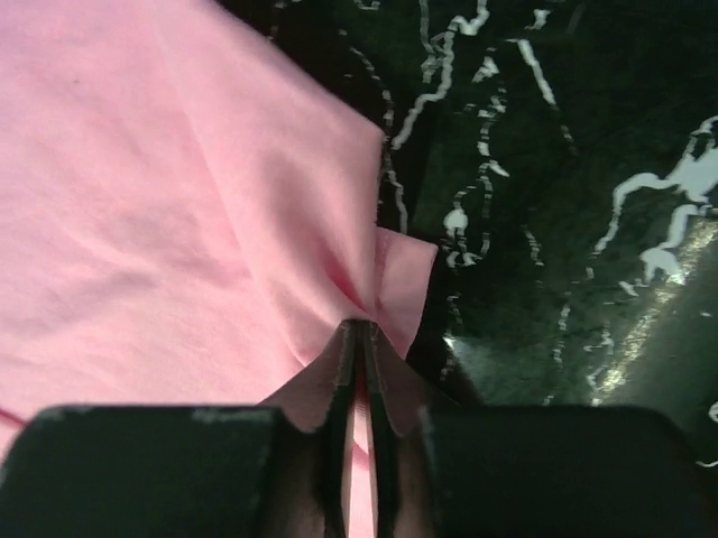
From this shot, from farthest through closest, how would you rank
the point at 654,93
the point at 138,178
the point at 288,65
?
the point at 138,178
the point at 288,65
the point at 654,93

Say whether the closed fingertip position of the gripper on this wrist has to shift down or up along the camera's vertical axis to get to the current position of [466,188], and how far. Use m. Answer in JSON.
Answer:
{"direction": "up", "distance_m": 0.044}

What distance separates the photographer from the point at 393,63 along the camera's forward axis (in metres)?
0.120

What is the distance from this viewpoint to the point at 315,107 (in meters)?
0.125

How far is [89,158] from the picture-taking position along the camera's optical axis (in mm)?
160

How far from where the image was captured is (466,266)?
136 millimetres

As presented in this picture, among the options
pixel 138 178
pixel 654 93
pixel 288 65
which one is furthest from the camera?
pixel 138 178

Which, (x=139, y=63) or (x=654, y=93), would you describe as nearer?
(x=654, y=93)

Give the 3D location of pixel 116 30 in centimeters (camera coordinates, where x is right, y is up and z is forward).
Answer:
(-7.8, 7.7, 13.7)

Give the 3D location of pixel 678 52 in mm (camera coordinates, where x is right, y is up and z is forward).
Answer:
(73, 52, 101)

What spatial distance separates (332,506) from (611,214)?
10.3 cm

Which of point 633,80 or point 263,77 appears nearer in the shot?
point 633,80

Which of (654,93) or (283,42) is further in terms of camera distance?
(283,42)

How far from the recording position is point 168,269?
0.169 meters

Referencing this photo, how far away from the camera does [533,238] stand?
12.7cm

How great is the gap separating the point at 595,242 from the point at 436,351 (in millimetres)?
61

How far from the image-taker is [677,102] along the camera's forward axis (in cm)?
10.4

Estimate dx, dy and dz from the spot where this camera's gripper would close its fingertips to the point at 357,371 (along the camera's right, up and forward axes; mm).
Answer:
(0, -5, -41)

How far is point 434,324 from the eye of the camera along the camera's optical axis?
148mm

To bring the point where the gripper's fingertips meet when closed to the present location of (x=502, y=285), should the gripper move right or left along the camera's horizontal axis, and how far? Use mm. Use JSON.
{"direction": "right", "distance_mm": 44}

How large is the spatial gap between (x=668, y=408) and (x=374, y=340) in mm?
95

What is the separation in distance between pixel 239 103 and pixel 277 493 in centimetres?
12.2

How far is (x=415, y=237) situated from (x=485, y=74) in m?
0.050

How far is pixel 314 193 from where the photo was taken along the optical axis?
13.4cm

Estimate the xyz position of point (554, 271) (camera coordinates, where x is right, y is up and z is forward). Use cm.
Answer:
(5.6, 0.1, 12.9)

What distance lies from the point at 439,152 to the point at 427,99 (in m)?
0.015

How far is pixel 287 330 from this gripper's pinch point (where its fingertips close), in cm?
2.5
